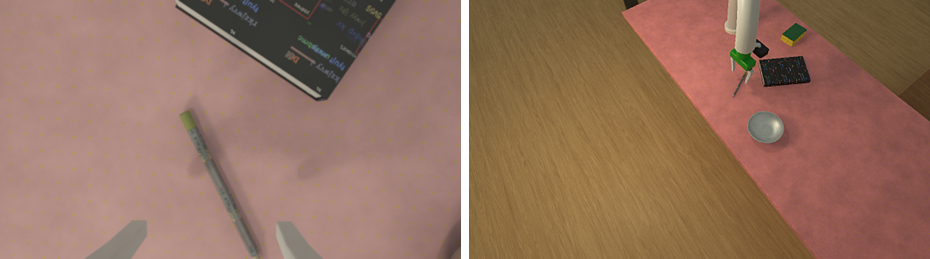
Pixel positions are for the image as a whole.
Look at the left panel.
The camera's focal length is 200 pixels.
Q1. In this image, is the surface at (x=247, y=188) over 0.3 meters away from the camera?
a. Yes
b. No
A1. b

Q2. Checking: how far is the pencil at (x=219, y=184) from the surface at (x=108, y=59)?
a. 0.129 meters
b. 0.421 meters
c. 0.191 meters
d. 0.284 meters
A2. a

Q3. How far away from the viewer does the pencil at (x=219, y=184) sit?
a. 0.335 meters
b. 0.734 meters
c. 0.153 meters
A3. c

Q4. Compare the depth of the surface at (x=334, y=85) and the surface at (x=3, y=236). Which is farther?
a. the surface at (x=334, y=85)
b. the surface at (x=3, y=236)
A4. b

